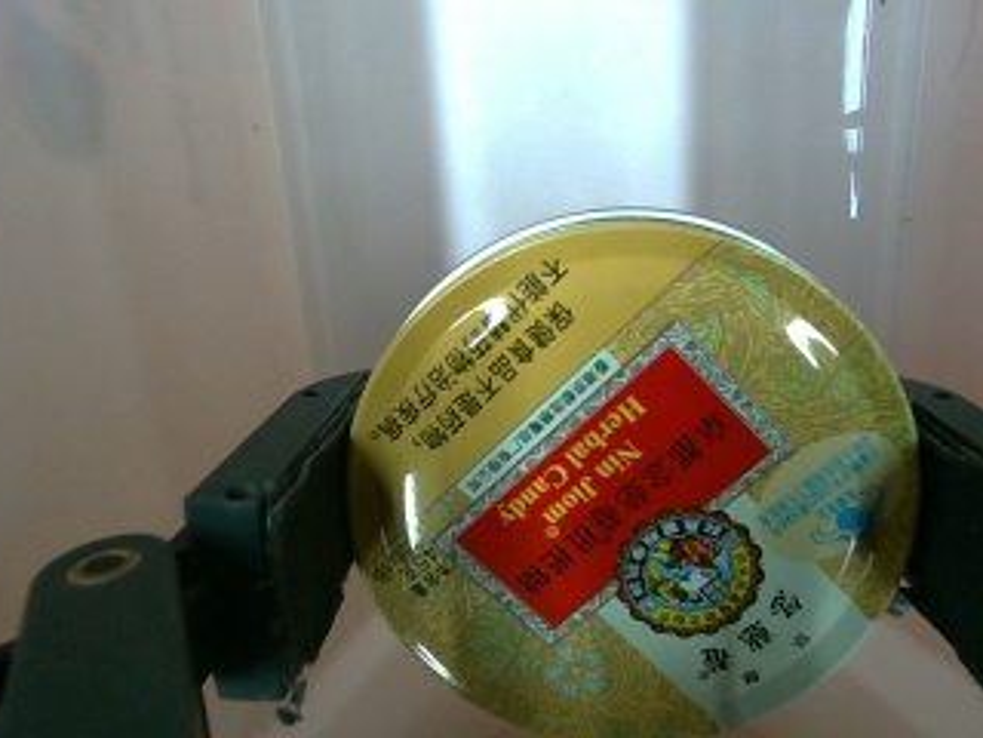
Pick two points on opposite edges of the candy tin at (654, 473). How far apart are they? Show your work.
Real span ~ 6.0 cm
Opposite edges: (351, 473), (913, 473)
Span in pixels = 913 - 351 = 562 px
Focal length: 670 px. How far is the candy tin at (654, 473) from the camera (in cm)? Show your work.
Depth = focal length * real span / span in pixels = 670 * 6.0 / 562 = 7.2 cm
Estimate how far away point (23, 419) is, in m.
0.17
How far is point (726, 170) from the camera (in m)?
0.15
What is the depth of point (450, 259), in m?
0.16
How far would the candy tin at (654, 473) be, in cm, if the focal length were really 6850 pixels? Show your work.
Depth = focal length * real span / span in pixels = 6850 * 6.0 / 562 = 73.1 cm
